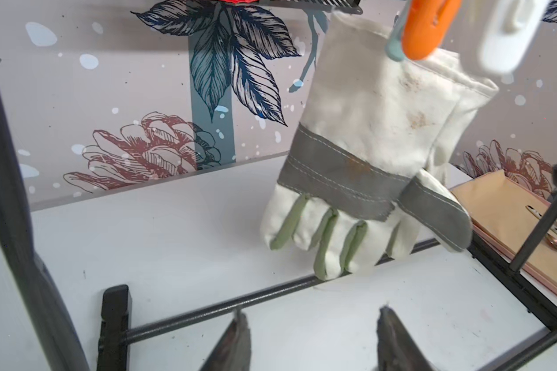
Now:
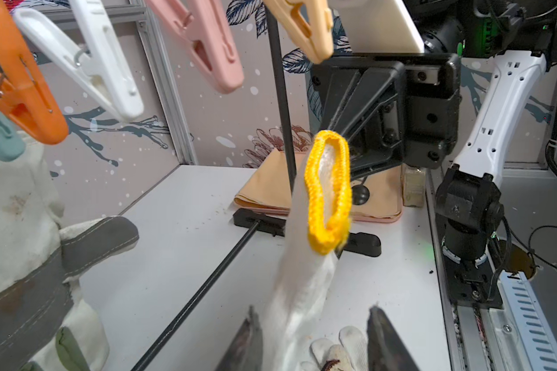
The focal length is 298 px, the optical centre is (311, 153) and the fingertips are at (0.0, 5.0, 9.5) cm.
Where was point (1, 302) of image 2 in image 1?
[352, 162]
